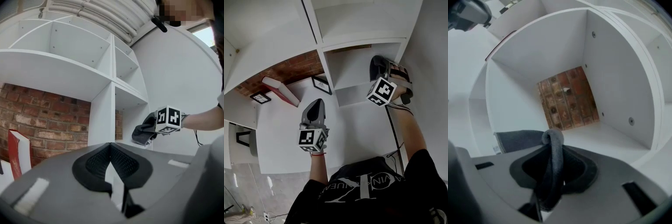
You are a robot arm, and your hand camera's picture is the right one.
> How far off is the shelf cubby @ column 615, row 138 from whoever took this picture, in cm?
around 11.2 cm
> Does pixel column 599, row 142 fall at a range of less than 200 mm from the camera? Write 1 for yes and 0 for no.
1
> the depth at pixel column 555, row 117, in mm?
around 387 mm
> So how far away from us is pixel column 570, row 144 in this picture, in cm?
around 16.0 cm
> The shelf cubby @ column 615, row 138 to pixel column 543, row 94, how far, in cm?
around 39.1 cm
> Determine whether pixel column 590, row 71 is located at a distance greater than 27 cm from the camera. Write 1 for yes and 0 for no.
0
